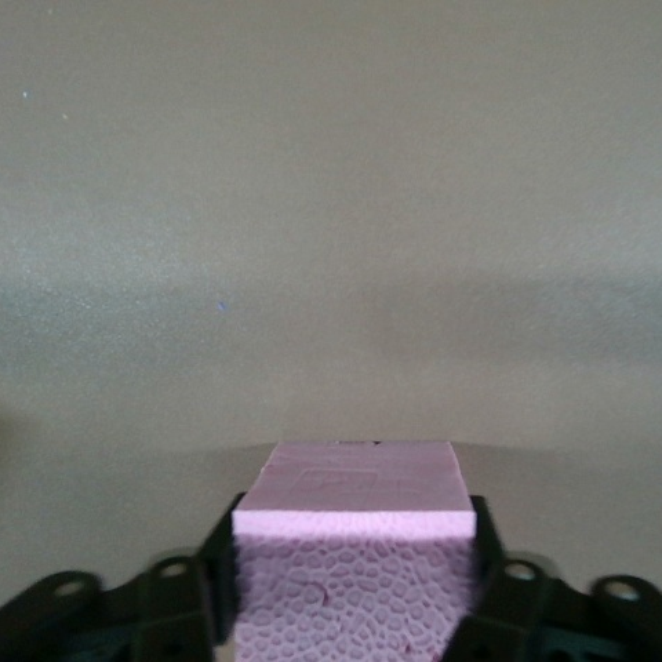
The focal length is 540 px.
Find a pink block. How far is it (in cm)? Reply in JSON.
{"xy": [357, 553], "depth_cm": 12.7}
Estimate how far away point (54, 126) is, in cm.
17.8
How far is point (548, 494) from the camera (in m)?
0.188
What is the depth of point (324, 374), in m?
0.184
